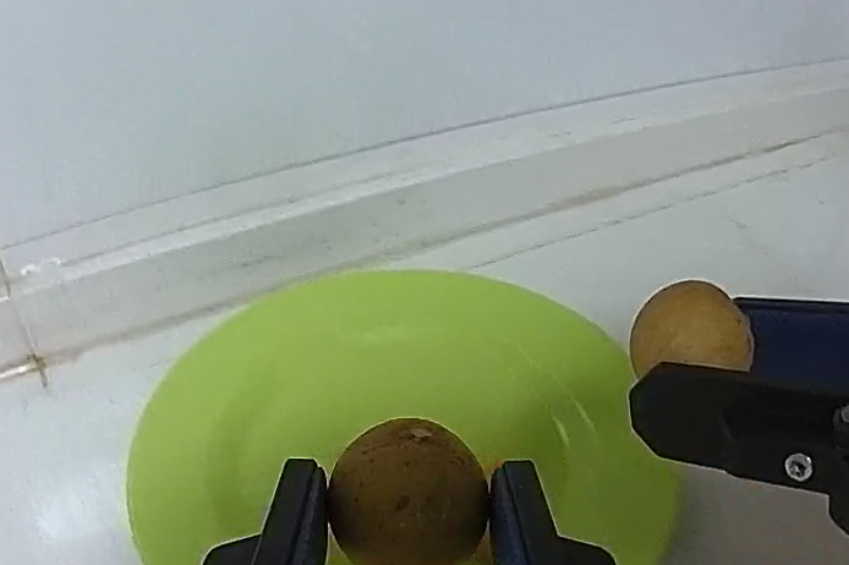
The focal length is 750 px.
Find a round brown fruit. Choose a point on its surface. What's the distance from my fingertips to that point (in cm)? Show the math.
Where the fingertips would meet: pixel (406, 486), depth: about 13.1 cm
Round brown fruit: pixel (405, 489), depth: about 10.6 cm
Forward = object depth - fingertip depth = 10.6 - 13.1 = -2.5 cm
Right of the fingertips: about 0.0 cm
Down from the fingertips: about -0.6 cm
Total distance = sqrt(forward^2 + right^2 + down^2) = sqrt((-2.5)^2 + 0.0^2 + (-0.6)^2) = 2.6 cm
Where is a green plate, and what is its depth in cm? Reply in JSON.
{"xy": [330, 357], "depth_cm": 33.6}
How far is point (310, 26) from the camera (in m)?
0.33
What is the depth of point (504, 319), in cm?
34.3
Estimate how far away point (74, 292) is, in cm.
33.7
